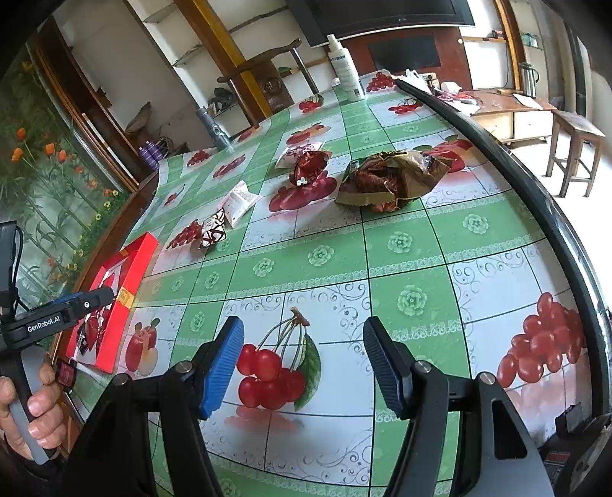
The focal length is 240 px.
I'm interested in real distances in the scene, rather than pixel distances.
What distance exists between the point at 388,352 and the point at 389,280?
0.280 feet

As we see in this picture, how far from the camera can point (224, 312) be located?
20.8cm

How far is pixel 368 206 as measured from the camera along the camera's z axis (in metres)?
0.214

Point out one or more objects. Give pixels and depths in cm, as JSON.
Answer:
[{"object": "dark red foil snack", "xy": [310, 164], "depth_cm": 26.2}, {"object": "large crumpled gold-brown bag", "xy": [389, 179], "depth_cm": 17.9}]

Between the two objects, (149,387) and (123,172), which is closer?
(149,387)

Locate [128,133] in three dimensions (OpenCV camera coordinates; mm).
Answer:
(-1278, -918, 1194)

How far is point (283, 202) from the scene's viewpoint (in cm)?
28.1

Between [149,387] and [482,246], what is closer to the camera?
[149,387]

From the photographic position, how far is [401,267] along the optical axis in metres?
0.161

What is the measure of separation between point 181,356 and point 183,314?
0.052 meters

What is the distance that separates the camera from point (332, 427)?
0.114m

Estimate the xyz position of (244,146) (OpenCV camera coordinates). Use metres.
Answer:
(-0.145, -0.282, 0.530)

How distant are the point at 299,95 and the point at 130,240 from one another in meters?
1.372

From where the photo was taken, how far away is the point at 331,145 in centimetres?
32.9

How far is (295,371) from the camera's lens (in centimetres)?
14.7

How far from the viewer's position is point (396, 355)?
80 millimetres

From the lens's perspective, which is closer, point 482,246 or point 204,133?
point 482,246

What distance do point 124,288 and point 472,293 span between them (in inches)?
16.80
